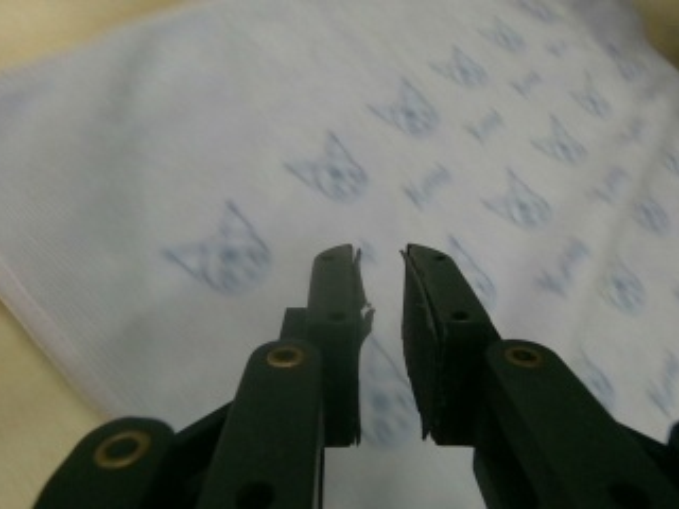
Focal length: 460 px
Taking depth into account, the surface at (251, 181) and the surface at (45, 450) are 9.7 cm apart.
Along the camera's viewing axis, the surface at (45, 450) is 10.5 cm out.
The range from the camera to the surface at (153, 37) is 18.0 cm.
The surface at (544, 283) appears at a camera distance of 17.8 cm.
